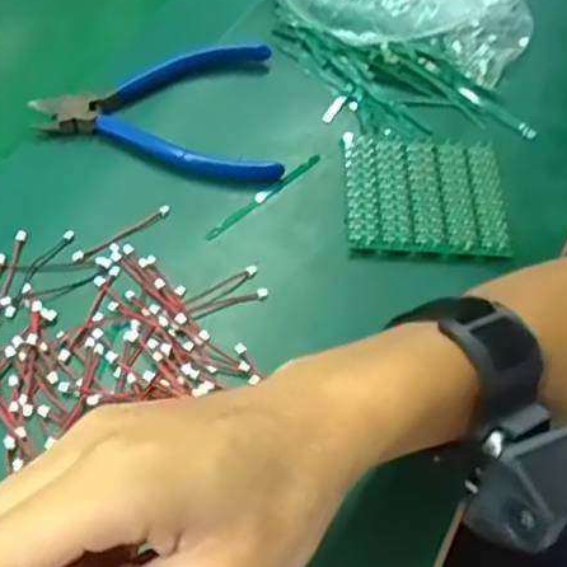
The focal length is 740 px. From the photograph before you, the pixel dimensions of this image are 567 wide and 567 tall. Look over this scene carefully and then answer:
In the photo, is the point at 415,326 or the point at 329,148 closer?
the point at 415,326

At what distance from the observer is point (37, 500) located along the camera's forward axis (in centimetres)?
19.4

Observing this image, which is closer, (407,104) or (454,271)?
(454,271)

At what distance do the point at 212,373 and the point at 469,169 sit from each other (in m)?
0.200

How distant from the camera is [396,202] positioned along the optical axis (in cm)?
41.8

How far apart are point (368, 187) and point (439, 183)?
0.140 feet

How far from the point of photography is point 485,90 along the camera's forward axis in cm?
48.1

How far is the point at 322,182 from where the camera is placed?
42.9 centimetres

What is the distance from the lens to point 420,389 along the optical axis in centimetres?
25.0

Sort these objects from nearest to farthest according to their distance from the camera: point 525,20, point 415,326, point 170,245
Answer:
point 415,326 < point 170,245 < point 525,20

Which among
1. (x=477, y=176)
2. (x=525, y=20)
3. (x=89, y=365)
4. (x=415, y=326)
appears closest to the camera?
(x=415, y=326)

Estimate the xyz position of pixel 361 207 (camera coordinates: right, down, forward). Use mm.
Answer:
(43, -41, 417)

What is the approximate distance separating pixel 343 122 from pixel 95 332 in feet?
0.673

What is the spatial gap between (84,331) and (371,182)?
180 mm

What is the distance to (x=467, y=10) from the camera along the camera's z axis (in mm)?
466

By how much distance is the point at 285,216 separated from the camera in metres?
0.413

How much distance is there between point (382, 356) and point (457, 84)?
0.925 ft

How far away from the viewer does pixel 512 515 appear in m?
0.244

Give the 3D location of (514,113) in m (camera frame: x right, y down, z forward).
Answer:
(0.145, -0.106, 0.477)

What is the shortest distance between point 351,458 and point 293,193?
0.724ft

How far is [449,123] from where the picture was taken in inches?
18.31

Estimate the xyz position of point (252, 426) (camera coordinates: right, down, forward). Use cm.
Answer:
(-0.9, 4.3, 21.9)

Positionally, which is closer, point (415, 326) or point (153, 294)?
point (415, 326)
